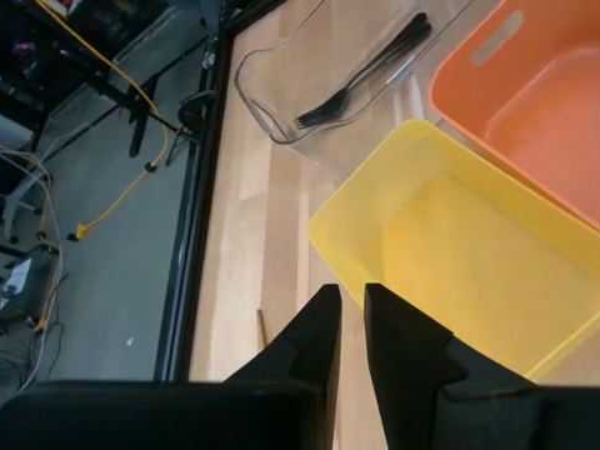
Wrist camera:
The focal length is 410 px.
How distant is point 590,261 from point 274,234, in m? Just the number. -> 0.294
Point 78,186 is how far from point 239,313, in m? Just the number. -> 3.395
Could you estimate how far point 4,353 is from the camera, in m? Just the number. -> 2.798
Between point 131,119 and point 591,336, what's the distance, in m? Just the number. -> 3.425
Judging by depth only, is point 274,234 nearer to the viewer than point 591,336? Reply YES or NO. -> NO
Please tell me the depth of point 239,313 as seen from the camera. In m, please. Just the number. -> 0.434
